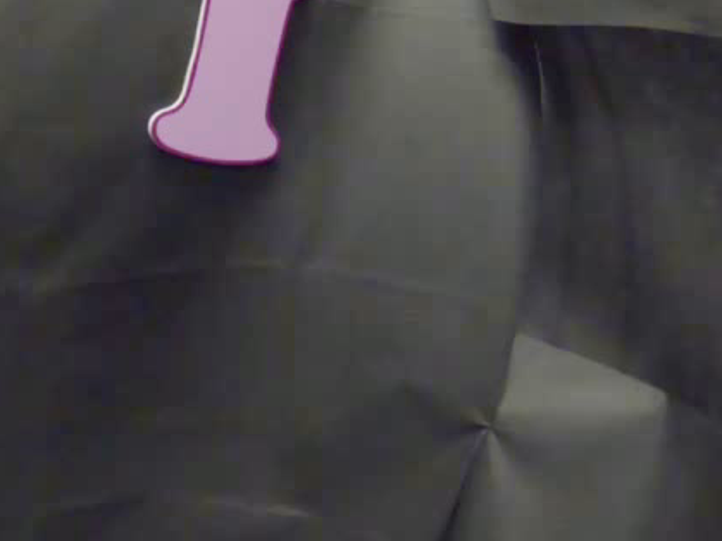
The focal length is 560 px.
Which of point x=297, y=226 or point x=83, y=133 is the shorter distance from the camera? Point x=83, y=133 is the nearer one.
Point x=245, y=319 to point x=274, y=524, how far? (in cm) They're about 28.9cm apart.
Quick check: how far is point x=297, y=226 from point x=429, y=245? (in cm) Roughly 14.7cm.
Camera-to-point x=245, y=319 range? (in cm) 53.7cm, roughly.
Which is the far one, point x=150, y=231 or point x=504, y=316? Point x=504, y=316, it's more distant.
